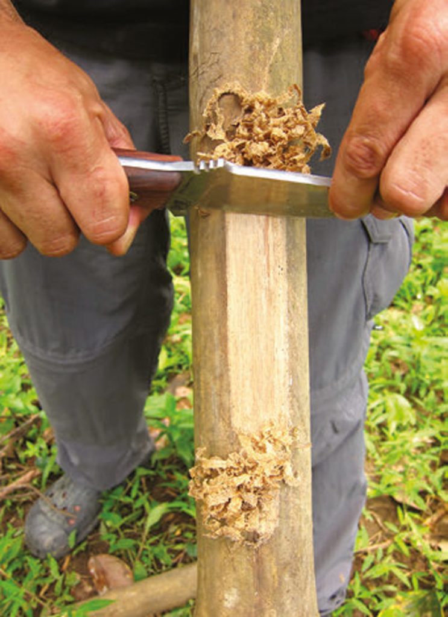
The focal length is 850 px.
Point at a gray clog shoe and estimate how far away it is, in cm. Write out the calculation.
Pixel: (61, 517)
Opposite edges: (30, 551), (88, 488)
Size in pixels = sqrt((88 - 30)**2 + (551 - 488)**2) = 86 px
Actual size ~ 11.8 cm
Depth = focal length * actual size / size in pixels = 850 * 11.8 / 86 = 116.6 cm
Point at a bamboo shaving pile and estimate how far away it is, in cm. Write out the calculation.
Pixel: (261, 130)
Opposite edges: (187, 135), (326, 140)
Size in pixels = sqrt((326 - 187)**2 + (140 - 135)**2) = 139 px
Actual size ~ 10.8 cm
Depth = focal length * actual size / size in pixels = 850 * 10.8 / 139 = 66.0 cm
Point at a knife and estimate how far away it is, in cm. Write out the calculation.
Pixel: (231, 187)
Opposite edges: (126, 172), (325, 200)
Size in pixels = sqrt((325 - 126)**2 + (200 - 172)**2) = 201 px
Actual size ~ 15.0 cm
Depth = focal length * actual size / size in pixels = 850 * 15.0 / 201 = 63.4 cm
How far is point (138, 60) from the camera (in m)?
0.84
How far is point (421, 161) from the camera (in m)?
0.59
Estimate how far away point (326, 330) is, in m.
0.92
